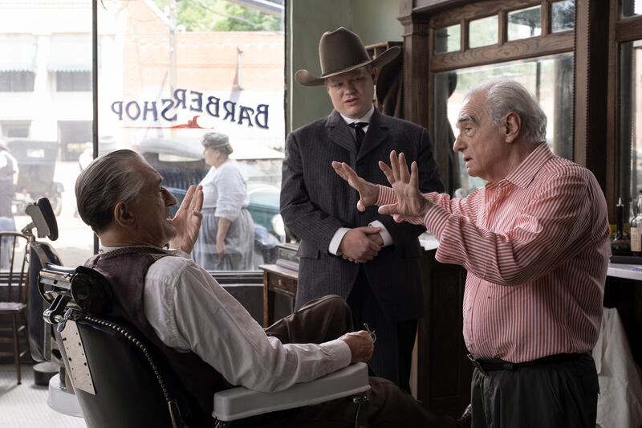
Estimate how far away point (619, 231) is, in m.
3.48
